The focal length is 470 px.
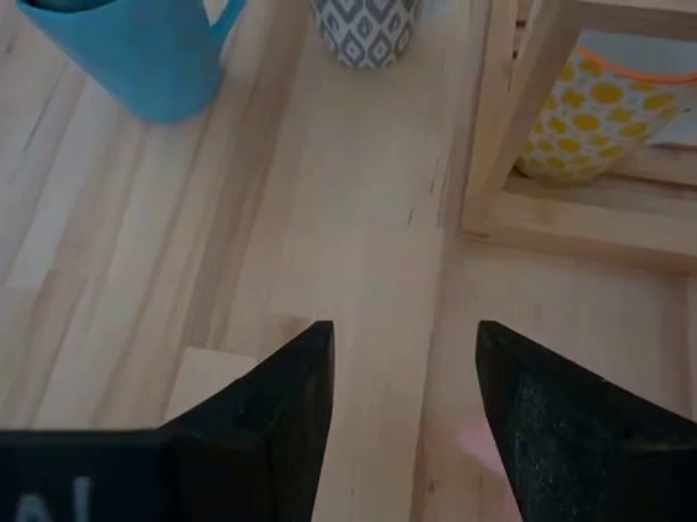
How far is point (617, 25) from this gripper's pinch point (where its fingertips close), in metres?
0.098

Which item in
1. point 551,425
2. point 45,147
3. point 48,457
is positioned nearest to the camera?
point 48,457

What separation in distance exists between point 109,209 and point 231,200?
0.252 feet

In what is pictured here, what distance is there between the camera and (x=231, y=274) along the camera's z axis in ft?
0.914

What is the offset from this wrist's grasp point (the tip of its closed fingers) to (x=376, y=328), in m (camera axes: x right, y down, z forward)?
(0.001, 0.017, 0.153)

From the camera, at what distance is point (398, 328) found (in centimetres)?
26.1

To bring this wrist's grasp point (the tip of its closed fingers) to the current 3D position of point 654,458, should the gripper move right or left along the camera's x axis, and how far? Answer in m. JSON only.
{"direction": "right", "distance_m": 0.019}

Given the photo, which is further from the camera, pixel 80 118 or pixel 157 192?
pixel 80 118

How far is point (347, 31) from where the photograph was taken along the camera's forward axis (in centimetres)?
28.7

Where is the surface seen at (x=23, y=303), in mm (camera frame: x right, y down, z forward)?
(-190, 25, 283)

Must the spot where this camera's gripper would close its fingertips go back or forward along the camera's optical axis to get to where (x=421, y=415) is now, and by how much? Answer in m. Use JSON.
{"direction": "forward", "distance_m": 0.136}

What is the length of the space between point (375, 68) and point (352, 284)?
15.3 cm

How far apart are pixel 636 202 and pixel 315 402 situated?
0.871 ft

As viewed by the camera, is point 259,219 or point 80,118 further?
point 80,118

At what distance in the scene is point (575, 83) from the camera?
188 millimetres

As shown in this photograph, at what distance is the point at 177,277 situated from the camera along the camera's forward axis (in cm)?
28.0

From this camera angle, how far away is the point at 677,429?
0.058 metres

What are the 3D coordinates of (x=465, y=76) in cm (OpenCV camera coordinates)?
(7.8, -12.4, 31.2)

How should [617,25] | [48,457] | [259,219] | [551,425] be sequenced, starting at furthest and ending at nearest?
[259,219] → [617,25] → [551,425] → [48,457]

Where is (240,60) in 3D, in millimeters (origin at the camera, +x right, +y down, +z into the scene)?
(-75, -139, 329)

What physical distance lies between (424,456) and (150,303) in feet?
0.575

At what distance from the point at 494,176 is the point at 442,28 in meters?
0.175

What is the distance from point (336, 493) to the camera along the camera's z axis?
23.6 centimetres

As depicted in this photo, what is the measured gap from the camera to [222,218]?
0.291 meters

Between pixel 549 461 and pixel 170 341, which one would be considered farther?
pixel 170 341

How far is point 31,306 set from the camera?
28.2cm

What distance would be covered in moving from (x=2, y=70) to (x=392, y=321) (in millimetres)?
327
